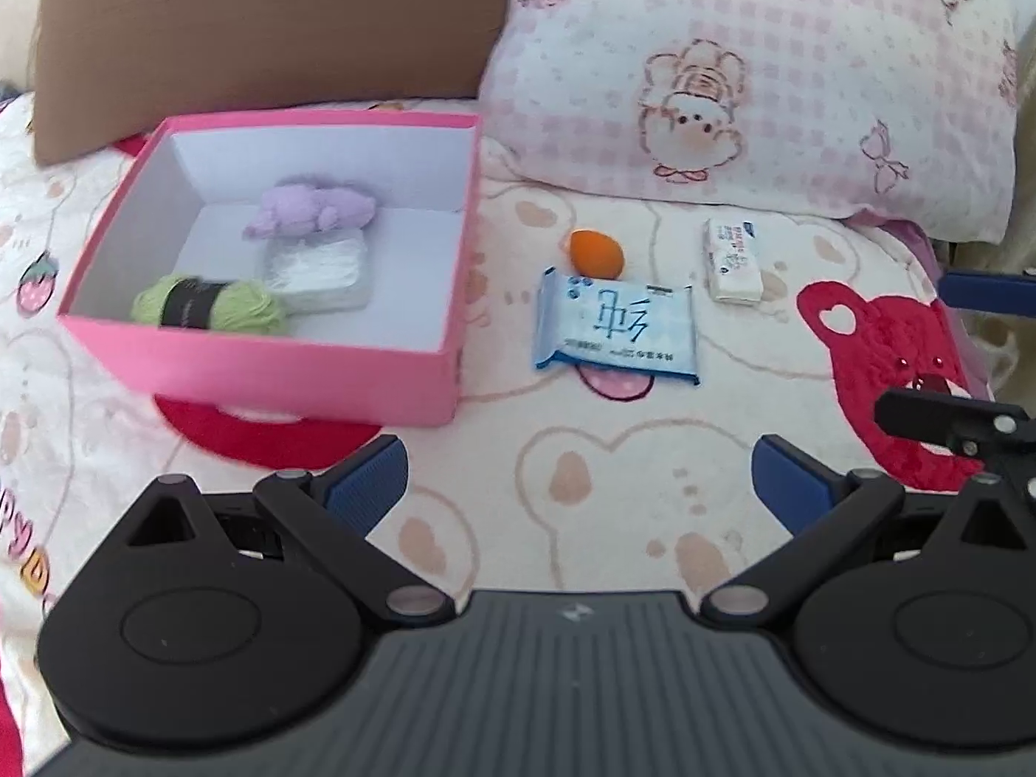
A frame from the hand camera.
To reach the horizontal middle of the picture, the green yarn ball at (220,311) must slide right.
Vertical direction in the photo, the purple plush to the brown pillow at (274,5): up.
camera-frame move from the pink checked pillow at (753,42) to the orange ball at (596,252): 15.2 cm left, 20.8 cm down and 2.4 cm back
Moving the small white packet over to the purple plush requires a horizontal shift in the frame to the left.
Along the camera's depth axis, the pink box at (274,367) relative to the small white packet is closer.
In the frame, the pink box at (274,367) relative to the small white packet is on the left.
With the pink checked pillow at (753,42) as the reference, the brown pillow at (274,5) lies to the left in the picture.
